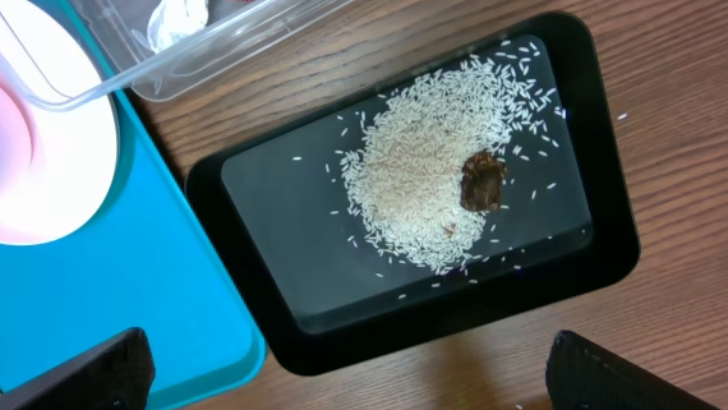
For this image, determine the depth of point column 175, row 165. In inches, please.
Close to 12.3 in.

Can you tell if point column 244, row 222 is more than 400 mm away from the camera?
No

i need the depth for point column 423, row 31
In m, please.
Depth: 0.279 m.

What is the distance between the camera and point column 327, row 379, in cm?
That's 37.4 cm.

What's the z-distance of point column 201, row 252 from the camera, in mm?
Its depth is about 333 mm.

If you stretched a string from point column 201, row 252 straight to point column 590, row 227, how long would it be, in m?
Just about 0.305 m.

